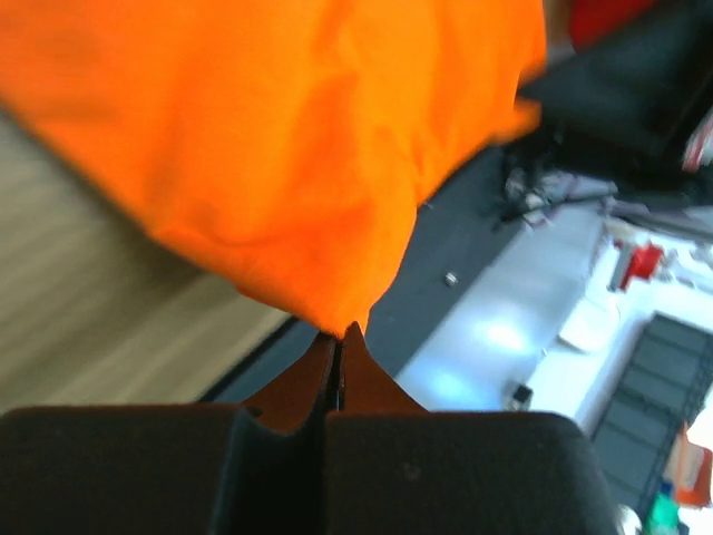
The picture puts point <477, 282> at a depth of 39.4 centimetres.
In this photo, of point <562, 88> and point <553, 305>, the one closer to the camera is point <562, 88>.
In camera coordinates, point <139, 71> has a depth of 11.6 centimetres.
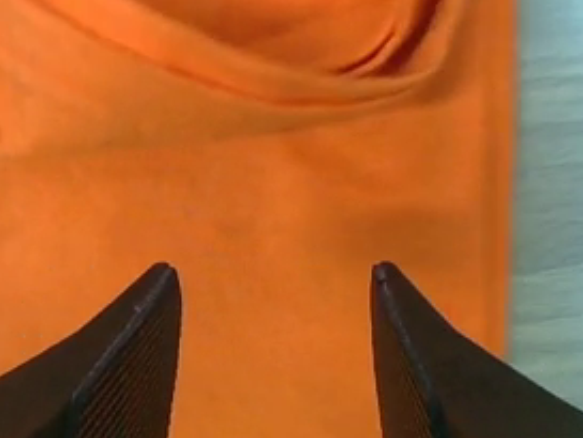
The picture puts point <483, 428> at a depth of 7.9 centimetres.
In this photo, of point <314, 428> and point <227, 110>, the one closer to the camera is point <227, 110>.
In camera coordinates, point <54, 421> has a depth of 8.3 centimetres.
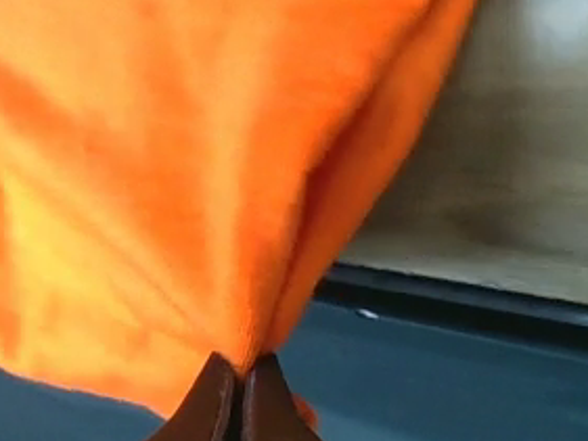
The picture puts point <566, 416> at a depth of 19.3 centimetres.
In this photo, of point <302, 76> and point <473, 243>, the one closer to the camera is point <302, 76>.
In camera coordinates, point <281, 42> has a depth of 15.8 centimetres.
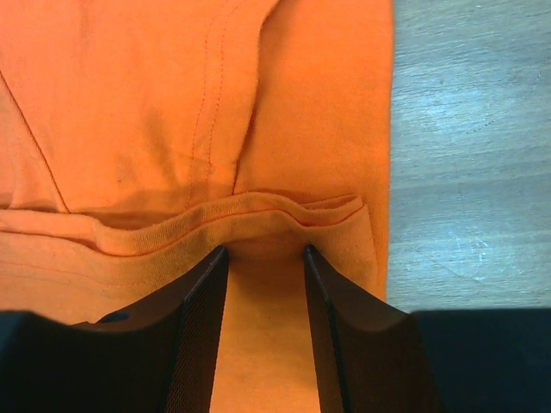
The picture puts point <154, 334> at a depth of 6.4 centimetres.
In this photo, of point <310, 28> and point <147, 216>, the one closer to the camera is point <310, 28>.
In camera coordinates, point <278, 323> has a depth of 15.5 centimetres.
